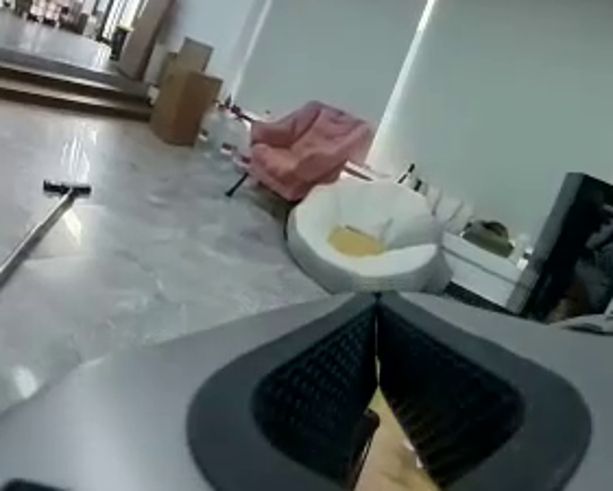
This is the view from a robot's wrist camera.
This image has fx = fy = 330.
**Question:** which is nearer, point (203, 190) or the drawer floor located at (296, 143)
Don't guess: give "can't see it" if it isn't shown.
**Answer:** can't see it

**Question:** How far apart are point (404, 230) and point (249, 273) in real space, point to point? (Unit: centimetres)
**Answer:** 93 centimetres.

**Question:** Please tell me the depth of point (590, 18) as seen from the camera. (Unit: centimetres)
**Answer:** 132 centimetres.

